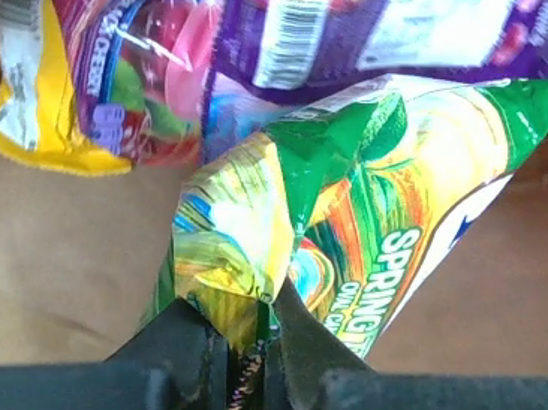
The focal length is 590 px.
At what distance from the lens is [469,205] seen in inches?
5.91

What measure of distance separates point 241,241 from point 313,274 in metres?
0.04

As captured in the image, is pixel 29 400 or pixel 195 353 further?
pixel 195 353

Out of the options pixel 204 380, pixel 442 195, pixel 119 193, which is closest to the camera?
pixel 204 380

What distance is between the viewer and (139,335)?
0.294 ft

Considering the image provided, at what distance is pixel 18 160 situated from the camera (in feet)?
0.75

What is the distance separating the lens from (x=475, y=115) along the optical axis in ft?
0.48

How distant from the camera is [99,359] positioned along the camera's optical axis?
23.2 centimetres

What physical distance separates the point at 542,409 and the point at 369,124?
10.5 centimetres

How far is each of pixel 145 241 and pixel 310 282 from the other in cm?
13.3

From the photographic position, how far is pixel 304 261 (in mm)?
131

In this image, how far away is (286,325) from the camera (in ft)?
0.32

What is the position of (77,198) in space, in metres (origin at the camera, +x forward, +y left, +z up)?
(0.241, 0.082, 0.003)

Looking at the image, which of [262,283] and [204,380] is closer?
[204,380]

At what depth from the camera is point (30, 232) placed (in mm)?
231

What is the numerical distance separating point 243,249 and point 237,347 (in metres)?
0.02

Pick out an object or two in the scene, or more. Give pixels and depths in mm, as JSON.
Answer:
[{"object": "green packet", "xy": [406, 193], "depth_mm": 140}]

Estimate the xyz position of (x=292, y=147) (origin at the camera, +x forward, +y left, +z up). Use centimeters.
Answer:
(11.8, -0.4, 1.2)
